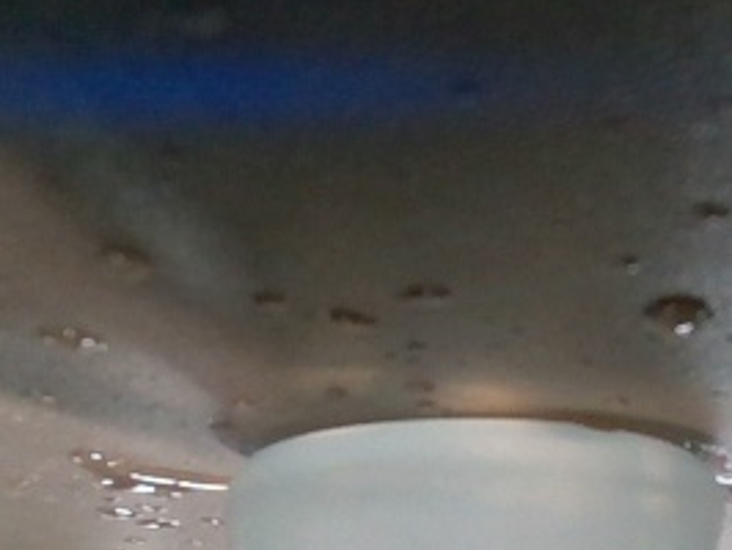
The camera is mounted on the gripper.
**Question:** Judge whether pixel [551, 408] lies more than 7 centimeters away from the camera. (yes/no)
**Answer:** Yes.

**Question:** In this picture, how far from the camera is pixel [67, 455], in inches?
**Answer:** 6.1 inches.

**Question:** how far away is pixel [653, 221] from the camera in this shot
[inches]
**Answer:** 2.6 inches.

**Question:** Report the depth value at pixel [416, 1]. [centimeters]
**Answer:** 4.7 centimeters.

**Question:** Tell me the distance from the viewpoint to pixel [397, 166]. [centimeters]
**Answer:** 6.1 centimeters.

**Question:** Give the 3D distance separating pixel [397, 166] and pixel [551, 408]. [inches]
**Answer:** 2.3 inches.

